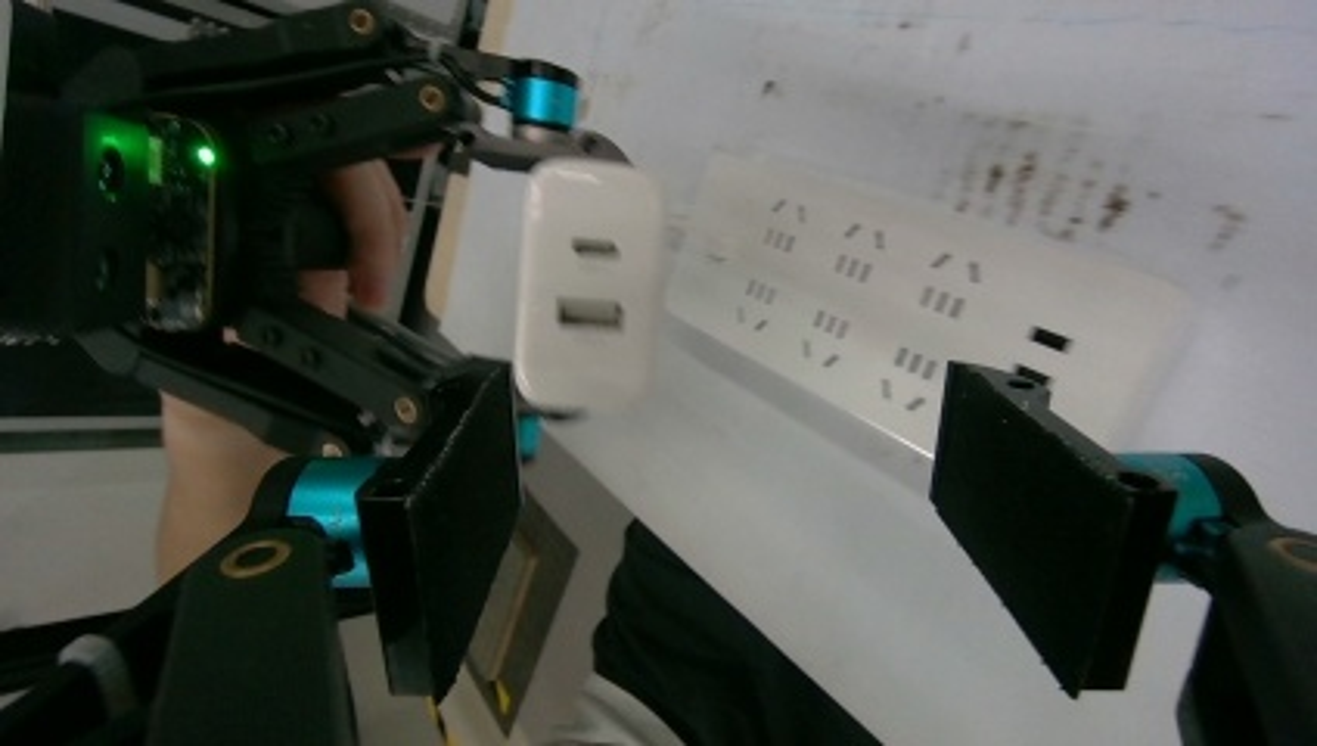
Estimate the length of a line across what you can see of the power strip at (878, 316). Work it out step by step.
True size ≈ 20.6 cm
Endpoints: (680, 260), (1140, 392)
Size in the image = √((1140 - 680)² + (392 - 260)²) = 479 px
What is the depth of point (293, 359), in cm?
16.2
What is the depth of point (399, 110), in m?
0.152
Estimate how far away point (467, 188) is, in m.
0.589
